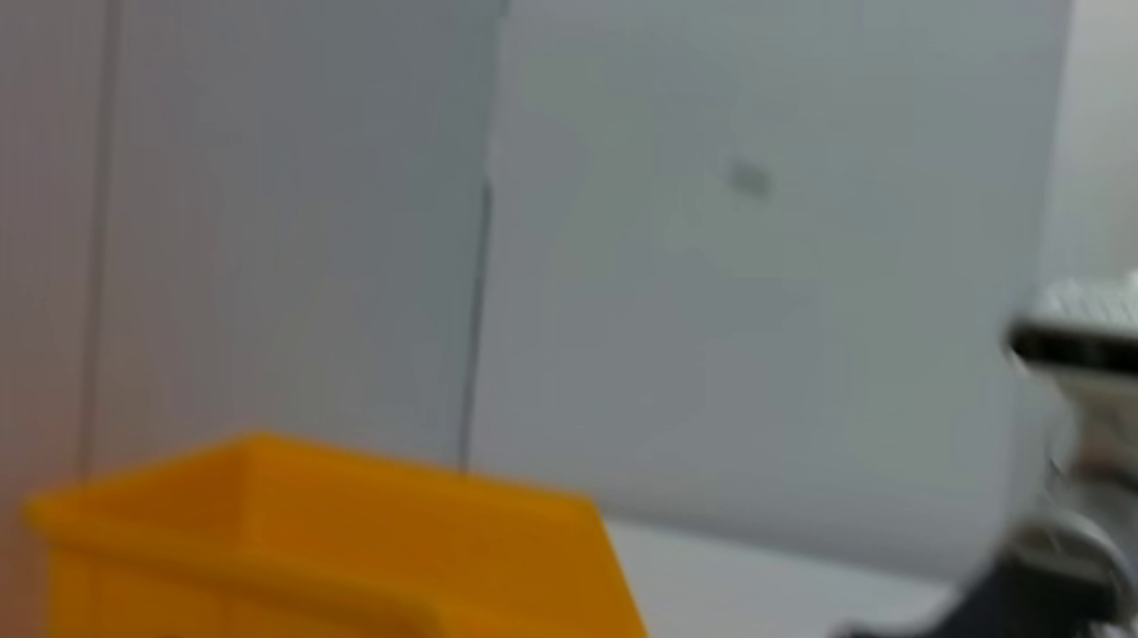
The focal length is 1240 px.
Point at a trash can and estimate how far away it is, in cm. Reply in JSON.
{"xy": [349, 592], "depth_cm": 44.1}
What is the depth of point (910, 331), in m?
0.889
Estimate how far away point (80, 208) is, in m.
0.550
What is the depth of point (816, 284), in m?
0.901
